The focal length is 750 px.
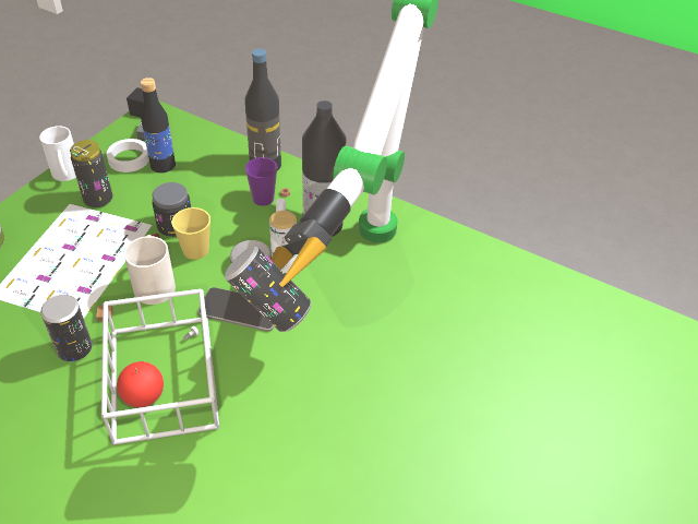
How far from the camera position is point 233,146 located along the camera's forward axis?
1831mm

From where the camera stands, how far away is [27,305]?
1.46m

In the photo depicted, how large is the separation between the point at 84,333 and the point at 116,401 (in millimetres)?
142

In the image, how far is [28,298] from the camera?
147.0 cm

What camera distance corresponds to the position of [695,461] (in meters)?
1.28

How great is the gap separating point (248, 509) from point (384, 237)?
654 millimetres

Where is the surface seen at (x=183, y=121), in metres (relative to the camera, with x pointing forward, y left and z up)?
(1.896, 0.423, 0.359)

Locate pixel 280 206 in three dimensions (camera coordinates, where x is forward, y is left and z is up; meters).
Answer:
(1.645, 0.151, 0.122)

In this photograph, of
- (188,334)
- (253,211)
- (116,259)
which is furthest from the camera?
(253,211)

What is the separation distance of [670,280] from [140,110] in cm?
192.3

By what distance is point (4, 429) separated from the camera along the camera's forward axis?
126.5cm

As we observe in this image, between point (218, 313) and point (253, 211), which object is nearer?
point (218, 313)

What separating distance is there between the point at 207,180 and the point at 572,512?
104.7cm

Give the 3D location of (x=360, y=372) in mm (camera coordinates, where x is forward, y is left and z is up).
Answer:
(1378, -21, -203)

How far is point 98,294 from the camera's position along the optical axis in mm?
1485

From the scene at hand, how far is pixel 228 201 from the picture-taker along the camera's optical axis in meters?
1.69

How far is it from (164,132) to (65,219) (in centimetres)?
29.3

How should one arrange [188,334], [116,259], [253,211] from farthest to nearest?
[253,211], [116,259], [188,334]

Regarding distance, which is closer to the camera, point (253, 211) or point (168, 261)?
point (168, 261)

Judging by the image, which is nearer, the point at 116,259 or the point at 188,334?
the point at 188,334

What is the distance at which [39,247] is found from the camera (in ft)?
5.15

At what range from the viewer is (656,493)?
48.69 inches

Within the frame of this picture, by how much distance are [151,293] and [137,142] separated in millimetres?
508
